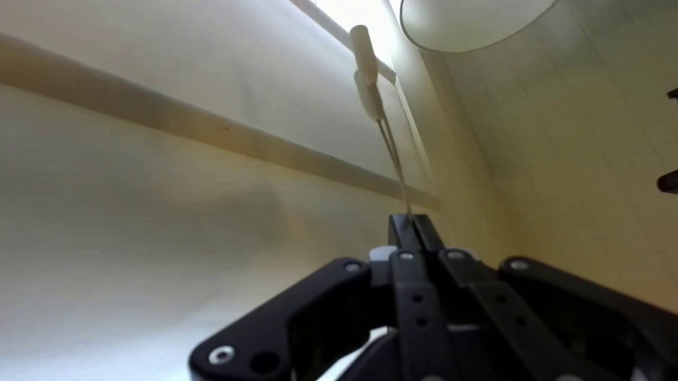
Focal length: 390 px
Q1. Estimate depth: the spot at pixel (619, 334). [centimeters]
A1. Depth: 9.7 cm.

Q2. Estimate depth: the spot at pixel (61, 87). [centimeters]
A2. Depth: 19.5 cm.

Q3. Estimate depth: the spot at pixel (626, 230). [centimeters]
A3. Depth: 68.5 cm.

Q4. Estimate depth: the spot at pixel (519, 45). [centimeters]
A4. Depth: 78.5 cm.

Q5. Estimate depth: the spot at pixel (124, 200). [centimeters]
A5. Depth: 20.7 cm.

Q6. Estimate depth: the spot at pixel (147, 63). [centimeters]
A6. Depth: 23.9 cm.

